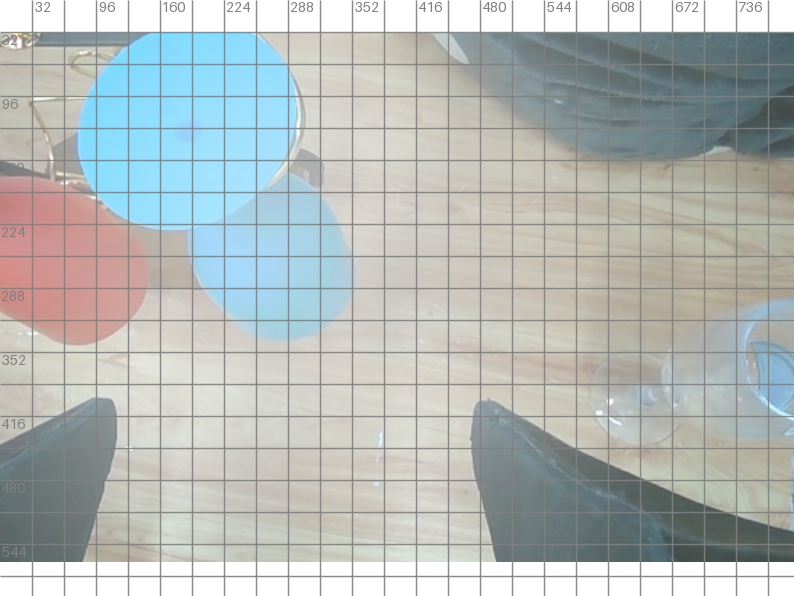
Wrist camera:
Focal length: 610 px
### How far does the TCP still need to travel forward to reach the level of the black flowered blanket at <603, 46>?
0.262 m

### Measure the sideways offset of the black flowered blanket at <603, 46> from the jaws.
Right 0.167 m

